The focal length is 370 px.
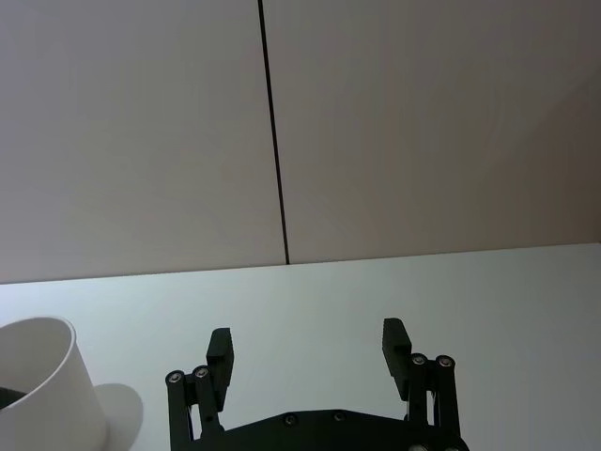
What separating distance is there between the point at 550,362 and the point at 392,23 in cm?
38.2

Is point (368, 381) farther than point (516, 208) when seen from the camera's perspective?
No

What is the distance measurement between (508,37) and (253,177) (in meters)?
0.310

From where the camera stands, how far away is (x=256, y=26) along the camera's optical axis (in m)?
0.362

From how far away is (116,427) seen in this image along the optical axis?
0.349 meters

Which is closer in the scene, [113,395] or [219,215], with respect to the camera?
[113,395]

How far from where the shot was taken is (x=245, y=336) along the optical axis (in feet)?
1.406

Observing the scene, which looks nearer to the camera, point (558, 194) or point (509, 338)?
point (509, 338)

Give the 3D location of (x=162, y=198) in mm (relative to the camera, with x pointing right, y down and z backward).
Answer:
(-173, -35, -472)

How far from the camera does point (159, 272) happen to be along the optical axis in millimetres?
538

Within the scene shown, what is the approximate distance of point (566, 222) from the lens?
1.636 ft

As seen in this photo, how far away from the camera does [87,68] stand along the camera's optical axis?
15.05 inches

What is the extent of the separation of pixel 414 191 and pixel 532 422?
269 mm

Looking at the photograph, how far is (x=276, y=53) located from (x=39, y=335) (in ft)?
1.121

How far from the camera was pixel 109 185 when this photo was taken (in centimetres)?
46.0

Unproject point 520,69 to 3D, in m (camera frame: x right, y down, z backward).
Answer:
(0.235, -0.166, -0.386)

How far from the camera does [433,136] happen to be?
0.428 metres

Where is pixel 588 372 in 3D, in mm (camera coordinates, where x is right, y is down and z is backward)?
(294, 149, -372)

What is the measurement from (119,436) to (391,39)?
18.30 inches

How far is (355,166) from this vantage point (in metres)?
0.449

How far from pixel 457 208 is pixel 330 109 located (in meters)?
0.217
